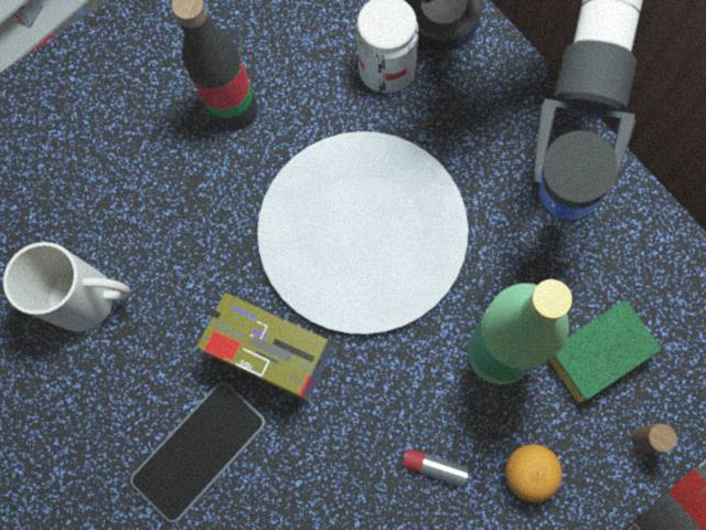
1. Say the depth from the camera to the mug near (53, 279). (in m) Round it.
Around 0.93 metres
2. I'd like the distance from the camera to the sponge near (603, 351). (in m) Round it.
Around 0.86 metres
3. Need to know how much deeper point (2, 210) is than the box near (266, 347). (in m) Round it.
Around 0.14 metres
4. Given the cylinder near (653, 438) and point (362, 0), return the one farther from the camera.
Point (362, 0)
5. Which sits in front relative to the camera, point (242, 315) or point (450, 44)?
Point (242, 315)
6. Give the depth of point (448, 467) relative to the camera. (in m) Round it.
Around 0.86 metres
